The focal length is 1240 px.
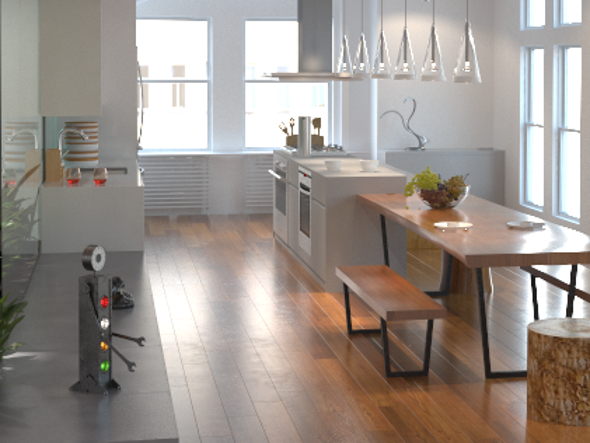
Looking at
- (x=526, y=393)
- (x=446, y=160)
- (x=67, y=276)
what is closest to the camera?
(x=526, y=393)

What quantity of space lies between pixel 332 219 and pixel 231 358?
7.04 feet

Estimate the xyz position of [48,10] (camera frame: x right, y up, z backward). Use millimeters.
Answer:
(-1635, 1401, -8263)

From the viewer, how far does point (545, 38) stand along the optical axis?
11.8 meters

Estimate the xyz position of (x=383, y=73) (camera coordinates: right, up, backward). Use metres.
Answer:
(0.62, 1.05, -8.74)

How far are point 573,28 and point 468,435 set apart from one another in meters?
6.35

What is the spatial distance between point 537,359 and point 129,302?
215 cm

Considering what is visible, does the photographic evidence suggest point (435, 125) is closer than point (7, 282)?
No

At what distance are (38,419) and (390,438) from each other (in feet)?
5.47

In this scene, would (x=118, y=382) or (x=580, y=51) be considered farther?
(x=580, y=51)

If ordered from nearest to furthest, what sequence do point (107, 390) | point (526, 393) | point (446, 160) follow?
point (107, 390), point (526, 393), point (446, 160)

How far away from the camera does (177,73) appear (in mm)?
13625

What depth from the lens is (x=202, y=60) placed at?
1365cm

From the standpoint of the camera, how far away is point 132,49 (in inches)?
426

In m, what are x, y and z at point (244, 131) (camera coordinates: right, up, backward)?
(-0.56, 1.00, -13.75)

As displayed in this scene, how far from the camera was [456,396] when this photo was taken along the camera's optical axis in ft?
20.3

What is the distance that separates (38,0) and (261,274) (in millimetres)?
2829

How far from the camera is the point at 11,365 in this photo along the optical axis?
536cm

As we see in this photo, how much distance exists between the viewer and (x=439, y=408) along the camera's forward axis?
19.6 ft

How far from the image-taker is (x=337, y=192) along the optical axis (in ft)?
29.3

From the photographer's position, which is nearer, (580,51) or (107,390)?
(107,390)

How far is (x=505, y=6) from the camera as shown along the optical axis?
1297 cm

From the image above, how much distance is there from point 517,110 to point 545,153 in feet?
3.09
